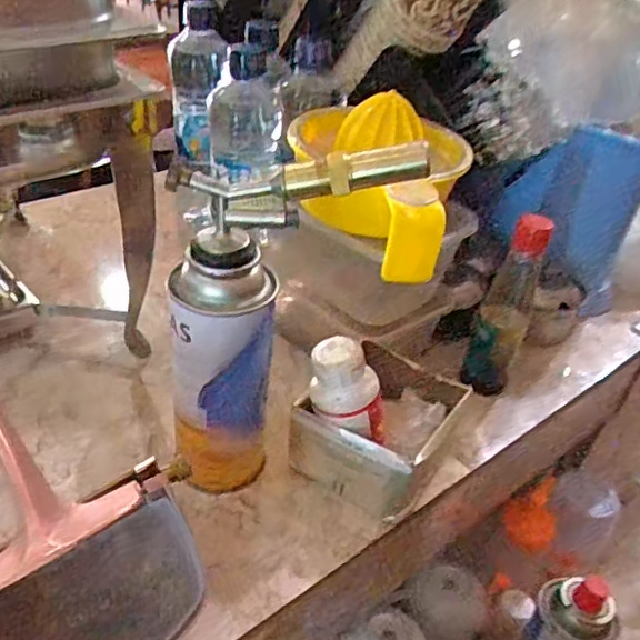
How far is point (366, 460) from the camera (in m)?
0.431
